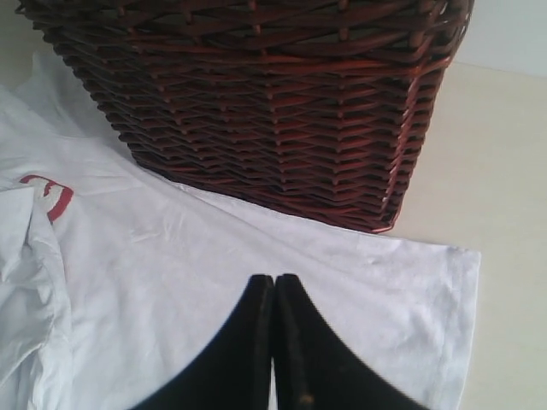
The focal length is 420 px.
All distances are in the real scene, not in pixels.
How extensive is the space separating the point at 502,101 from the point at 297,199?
26.5 cm

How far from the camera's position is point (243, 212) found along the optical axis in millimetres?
415

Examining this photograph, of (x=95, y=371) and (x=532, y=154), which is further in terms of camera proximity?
(x=532, y=154)

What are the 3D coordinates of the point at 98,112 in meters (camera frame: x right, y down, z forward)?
(-0.206, -0.090, 0.505)

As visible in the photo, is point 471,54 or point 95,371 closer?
point 95,371

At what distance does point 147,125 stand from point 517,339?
345mm

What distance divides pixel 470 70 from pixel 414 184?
17.8 centimetres

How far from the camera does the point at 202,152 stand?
0.369m

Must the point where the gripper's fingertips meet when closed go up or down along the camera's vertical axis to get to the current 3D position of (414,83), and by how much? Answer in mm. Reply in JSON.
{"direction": "up", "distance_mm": 90}

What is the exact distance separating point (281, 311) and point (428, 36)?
167 millimetres

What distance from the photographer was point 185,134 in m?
0.347

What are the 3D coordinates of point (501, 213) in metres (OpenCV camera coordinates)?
(0.211, 0.024, 0.391)

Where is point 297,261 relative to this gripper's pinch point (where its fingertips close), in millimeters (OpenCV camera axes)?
(21, 34, 263)

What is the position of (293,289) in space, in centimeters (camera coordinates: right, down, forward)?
(0.5, 2.5, 10.5)

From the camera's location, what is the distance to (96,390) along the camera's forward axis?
33.8 centimetres

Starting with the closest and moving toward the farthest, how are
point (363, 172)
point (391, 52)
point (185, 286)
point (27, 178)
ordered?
point (391, 52) → point (363, 172) → point (185, 286) → point (27, 178)

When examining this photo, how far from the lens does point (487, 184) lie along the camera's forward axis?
1.340 ft

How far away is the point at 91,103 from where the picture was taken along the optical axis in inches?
20.22

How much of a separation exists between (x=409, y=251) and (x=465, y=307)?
0.062 metres

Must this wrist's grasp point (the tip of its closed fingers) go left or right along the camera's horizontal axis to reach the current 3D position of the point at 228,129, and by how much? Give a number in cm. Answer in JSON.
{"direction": "left", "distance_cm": 3.4}

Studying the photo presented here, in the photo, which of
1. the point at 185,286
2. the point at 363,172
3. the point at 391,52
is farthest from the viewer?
the point at 185,286

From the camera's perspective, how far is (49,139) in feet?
1.612

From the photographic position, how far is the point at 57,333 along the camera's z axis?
0.364m

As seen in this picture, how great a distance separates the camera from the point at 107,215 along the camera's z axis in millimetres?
428

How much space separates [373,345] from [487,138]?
9.68 inches

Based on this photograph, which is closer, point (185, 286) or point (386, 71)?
point (386, 71)

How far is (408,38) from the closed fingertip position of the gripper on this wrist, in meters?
0.149
